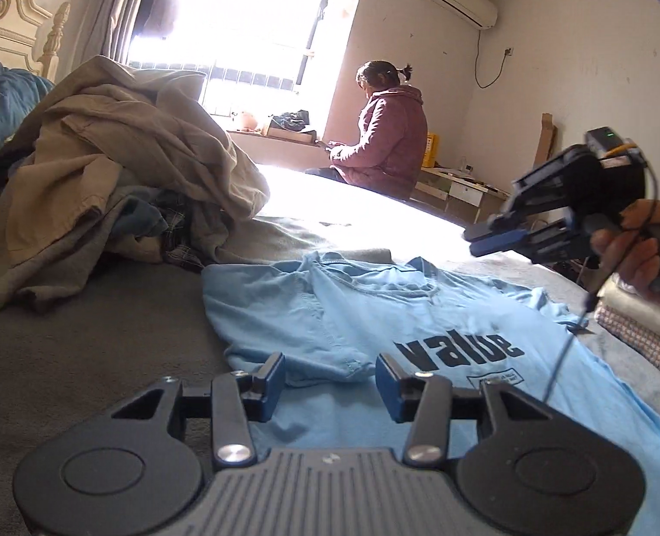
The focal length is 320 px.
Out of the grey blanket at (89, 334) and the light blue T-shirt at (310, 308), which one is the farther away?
The light blue T-shirt.
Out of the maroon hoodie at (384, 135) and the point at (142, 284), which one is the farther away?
The maroon hoodie at (384, 135).
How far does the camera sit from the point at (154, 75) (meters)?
The camera is 0.402 m from the point at (154, 75).
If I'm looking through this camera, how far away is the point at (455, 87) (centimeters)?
It's about 233.2 cm away.
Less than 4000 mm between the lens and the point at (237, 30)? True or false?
true
